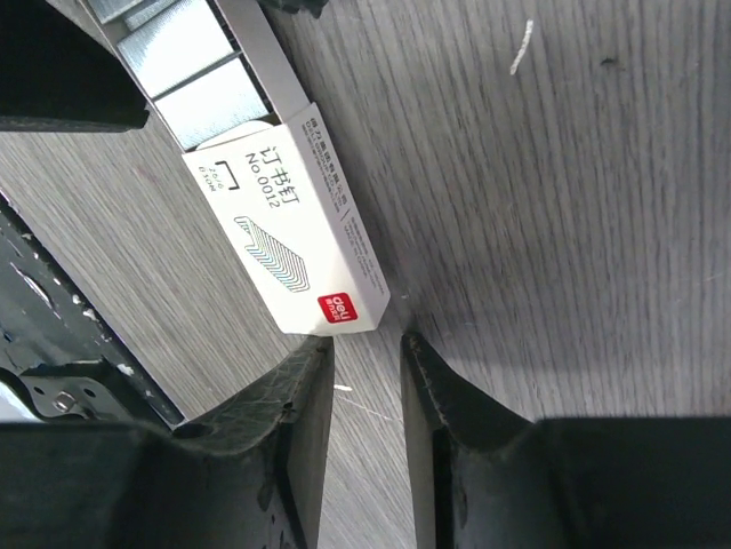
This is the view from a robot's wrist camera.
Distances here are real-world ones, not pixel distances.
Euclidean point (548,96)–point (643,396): 87 millimeters
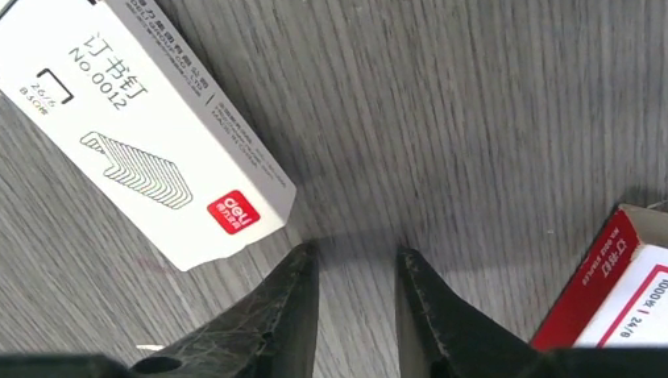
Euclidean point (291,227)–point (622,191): 81 millimeters
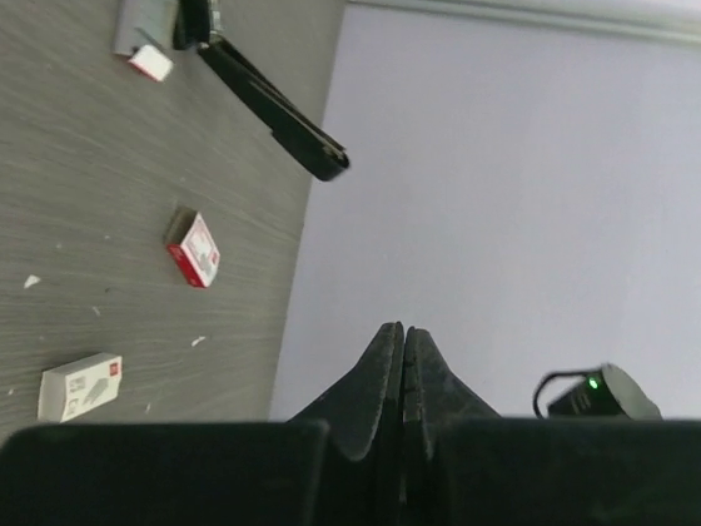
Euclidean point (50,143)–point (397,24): 685 millimeters
